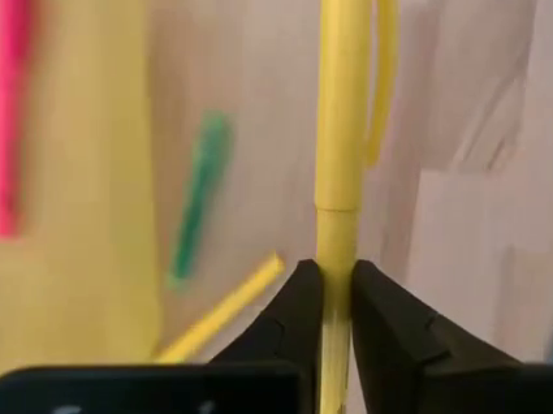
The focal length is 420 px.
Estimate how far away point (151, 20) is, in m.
0.208
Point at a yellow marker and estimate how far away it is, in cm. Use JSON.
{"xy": [242, 296], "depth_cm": 20.5}
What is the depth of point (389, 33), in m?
0.206
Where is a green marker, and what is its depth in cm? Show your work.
Location: (214, 142)
Edges: (179, 288), (221, 114)
Apparent size = √((221 − 179)² + (288 − 114)²) = 179 px
Actual size ≈ 8.9 cm
Depth = focal length × actual size / apparent size = 420 × 8.9 / 179 = 20.9 cm
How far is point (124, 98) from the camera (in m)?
0.209
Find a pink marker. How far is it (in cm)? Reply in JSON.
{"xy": [3, 189], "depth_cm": 20.7}
